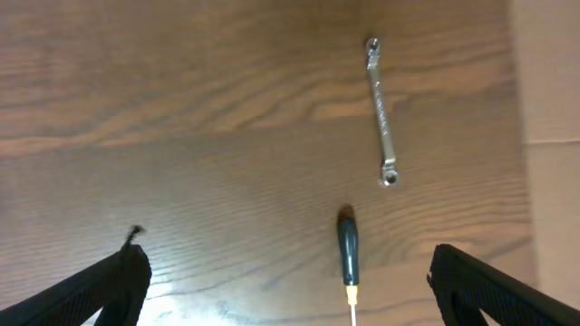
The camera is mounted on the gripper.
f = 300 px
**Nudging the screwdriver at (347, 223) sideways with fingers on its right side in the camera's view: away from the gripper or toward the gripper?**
toward the gripper

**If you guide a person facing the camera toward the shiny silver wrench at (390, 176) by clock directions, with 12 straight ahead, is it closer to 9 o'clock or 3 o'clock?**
9 o'clock

